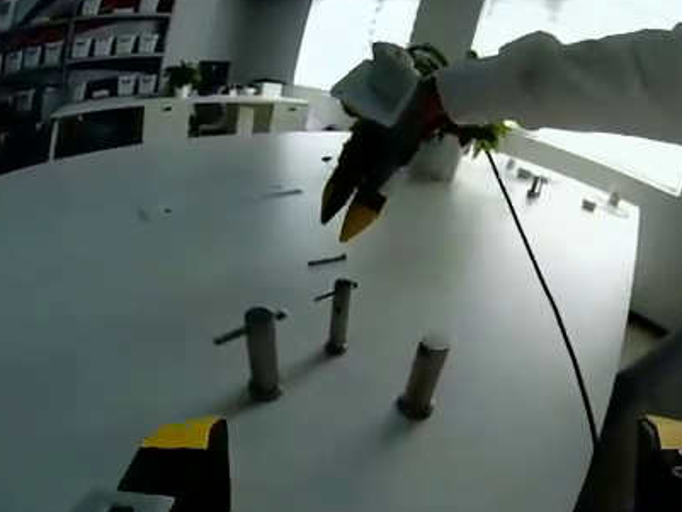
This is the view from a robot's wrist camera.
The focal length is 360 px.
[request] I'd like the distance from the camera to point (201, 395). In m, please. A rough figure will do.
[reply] 0.23 meters, roughly.
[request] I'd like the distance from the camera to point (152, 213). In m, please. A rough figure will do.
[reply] 0.49 meters, roughly.
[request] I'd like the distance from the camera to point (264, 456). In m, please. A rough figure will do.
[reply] 0.19 meters, roughly.
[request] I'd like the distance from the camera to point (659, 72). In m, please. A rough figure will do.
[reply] 0.18 meters, roughly.
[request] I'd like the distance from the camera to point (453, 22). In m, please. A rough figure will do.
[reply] 2.36 meters, roughly.
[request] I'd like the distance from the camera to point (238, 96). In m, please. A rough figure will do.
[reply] 3.23 meters, roughly.
